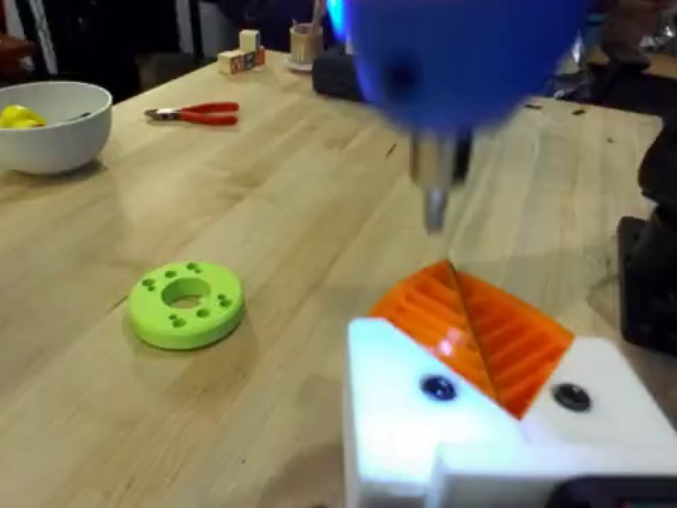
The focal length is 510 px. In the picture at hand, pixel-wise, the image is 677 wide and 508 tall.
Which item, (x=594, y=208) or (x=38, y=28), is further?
(x=38, y=28)

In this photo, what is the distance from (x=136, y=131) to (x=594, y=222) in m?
0.588

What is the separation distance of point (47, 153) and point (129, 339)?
0.276 meters

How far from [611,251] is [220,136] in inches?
19.53

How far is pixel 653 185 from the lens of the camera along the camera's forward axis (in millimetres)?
407

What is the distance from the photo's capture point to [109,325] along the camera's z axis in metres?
0.396

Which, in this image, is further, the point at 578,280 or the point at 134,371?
the point at 578,280

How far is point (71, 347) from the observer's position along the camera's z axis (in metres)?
0.375

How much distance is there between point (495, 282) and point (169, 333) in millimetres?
284

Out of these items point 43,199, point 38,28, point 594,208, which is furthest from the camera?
point 38,28

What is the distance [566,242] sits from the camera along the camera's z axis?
1.748 ft

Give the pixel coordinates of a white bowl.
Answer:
[40, 129]

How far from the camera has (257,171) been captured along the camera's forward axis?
0.622 meters

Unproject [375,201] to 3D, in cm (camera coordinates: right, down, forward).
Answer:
(4.2, -5.9, 57.6)

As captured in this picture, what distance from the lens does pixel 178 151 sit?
656mm

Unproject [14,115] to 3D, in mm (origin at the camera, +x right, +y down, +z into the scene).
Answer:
(-364, -156, 569)

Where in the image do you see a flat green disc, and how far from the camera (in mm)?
(189, 302), 417 mm

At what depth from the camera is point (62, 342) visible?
1.246 feet

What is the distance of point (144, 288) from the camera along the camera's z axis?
402mm
